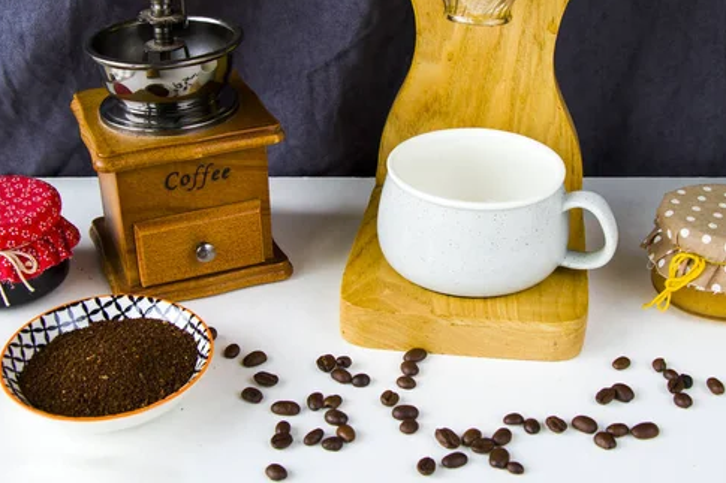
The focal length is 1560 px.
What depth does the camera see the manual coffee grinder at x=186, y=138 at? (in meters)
0.802 m.
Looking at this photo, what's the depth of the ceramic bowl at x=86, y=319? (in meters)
0.795 m.
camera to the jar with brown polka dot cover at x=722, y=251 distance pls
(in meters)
0.794 m.
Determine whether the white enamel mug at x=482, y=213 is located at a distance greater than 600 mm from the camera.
Yes.
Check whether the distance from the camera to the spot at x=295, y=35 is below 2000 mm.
Yes.
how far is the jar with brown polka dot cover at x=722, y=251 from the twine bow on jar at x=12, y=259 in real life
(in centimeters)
36.6 cm.
